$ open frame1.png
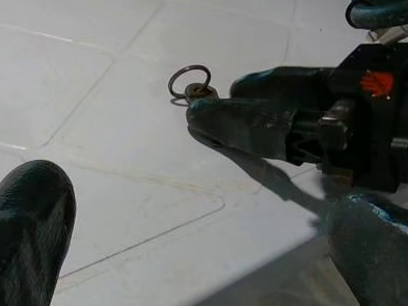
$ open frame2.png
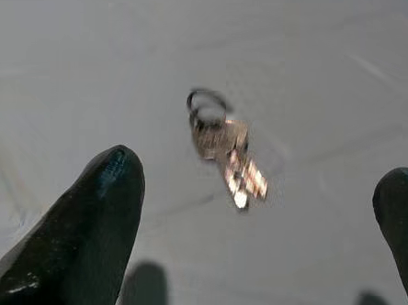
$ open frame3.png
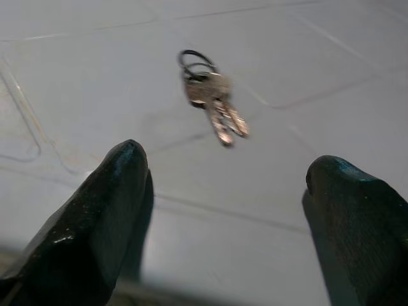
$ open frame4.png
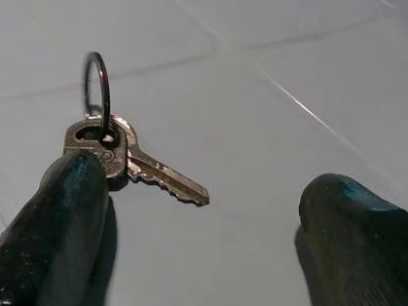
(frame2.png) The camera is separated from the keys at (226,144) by 0.170m.
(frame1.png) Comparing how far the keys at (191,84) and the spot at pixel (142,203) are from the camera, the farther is the keys at (191,84).
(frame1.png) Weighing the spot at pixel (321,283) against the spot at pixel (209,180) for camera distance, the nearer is the spot at pixel (209,180).
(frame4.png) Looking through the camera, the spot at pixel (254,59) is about 0.171m away.
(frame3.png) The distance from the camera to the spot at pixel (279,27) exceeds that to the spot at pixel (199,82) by 0.057m.
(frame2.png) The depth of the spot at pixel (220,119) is 0.181m.
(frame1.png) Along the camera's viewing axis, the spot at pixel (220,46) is 0.305m out.
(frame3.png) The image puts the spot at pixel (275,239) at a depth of 0.095m.
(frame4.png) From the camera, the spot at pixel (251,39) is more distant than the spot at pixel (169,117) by 0.045m.
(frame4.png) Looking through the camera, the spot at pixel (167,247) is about 0.105m away.
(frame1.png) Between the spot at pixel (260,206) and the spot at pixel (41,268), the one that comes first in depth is the spot at pixel (41,268).
